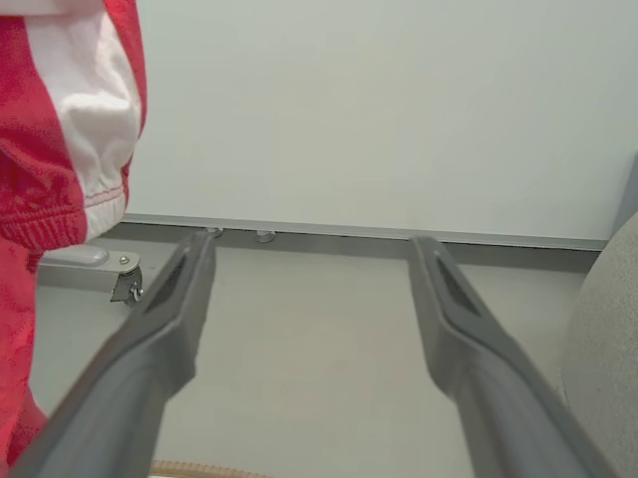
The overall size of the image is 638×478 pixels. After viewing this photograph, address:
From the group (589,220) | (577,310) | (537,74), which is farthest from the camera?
(589,220)

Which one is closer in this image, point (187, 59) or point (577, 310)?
point (577, 310)

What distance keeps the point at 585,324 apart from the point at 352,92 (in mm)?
375

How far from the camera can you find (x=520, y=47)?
1.821ft

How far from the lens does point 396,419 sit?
22.44 inches

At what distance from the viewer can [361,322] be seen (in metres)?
0.69

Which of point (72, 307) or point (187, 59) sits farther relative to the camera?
point (72, 307)

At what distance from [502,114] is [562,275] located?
276mm

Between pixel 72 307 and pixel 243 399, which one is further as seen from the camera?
pixel 72 307

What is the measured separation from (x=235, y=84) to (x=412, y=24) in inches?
9.54

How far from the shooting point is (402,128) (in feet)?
2.10

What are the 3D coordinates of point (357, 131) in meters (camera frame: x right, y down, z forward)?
(0.052, -0.146, 0.654)

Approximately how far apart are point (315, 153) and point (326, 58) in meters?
0.14

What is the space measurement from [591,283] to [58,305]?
2.397ft

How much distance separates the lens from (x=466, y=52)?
0.57 metres

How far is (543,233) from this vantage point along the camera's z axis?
69.0cm

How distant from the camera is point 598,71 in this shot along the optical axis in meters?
0.55

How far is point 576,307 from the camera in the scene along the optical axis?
458 mm

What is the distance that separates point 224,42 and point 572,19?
16.14 inches

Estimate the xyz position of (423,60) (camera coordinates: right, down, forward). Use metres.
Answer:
(0.126, -0.217, 0.584)

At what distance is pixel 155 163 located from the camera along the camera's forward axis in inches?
29.42

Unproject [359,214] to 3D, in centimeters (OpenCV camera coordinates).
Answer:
(6.0, -3.7, 73.5)

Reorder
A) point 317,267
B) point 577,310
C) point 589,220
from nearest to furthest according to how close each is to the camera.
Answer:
point 577,310 → point 589,220 → point 317,267
